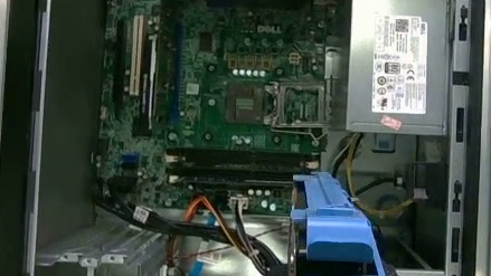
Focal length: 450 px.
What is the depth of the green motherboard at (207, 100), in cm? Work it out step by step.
Actual span ≈ 24.6 cm
Endpoints: (102, 93), (326, 108)
Apparent span = √((326 - 102)² + (108 - 93)²) = 225 px
Distance = focal length × actual span / apparent span = 450 × 24.6 / 225 = 49.2 cm
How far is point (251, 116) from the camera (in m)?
0.484
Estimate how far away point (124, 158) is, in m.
0.475
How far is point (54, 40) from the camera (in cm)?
35.0
